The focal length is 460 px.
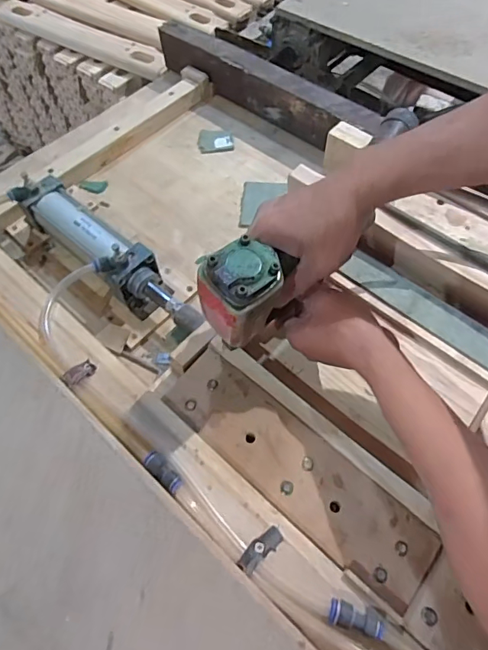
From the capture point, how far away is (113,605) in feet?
1.087

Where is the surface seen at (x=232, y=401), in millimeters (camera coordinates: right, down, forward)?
(-11, 77, 485)

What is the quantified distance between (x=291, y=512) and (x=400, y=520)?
0.098 m

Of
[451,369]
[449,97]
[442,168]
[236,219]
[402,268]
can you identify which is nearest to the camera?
[442,168]

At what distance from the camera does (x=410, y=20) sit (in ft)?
2.378

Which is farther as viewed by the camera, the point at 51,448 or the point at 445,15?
the point at 445,15

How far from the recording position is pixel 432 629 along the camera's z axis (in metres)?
0.382

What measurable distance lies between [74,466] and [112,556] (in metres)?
0.073

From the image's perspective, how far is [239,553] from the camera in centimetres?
40.4

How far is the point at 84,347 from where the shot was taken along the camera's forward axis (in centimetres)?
50.8

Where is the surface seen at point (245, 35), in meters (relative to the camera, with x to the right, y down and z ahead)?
(0.003, -0.597, 0.895)

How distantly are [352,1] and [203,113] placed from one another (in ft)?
1.060

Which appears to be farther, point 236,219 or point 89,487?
point 236,219

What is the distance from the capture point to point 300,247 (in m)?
0.396

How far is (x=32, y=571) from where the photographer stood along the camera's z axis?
342 millimetres

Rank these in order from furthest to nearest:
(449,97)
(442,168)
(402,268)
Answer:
(449,97) → (402,268) → (442,168)

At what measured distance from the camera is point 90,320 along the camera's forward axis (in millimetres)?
608

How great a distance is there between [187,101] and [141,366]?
19.50 inches

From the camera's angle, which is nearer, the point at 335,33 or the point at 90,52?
the point at 335,33

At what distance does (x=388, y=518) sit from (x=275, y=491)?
10.4 cm

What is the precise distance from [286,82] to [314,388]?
0.501 metres

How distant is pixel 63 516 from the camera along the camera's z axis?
0.359 meters

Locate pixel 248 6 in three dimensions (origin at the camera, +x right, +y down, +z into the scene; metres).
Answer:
(0.010, -0.755, 1.025)
